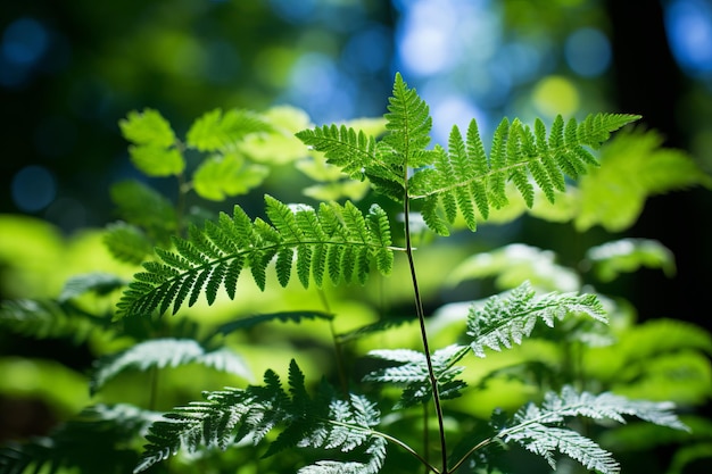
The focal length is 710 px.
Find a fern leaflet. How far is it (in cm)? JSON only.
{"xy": [258, 248], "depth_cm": 37.1}
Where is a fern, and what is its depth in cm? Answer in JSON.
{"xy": [464, 159], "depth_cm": 37.9}
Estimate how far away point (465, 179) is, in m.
0.38
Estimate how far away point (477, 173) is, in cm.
38.1
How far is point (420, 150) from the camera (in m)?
0.37
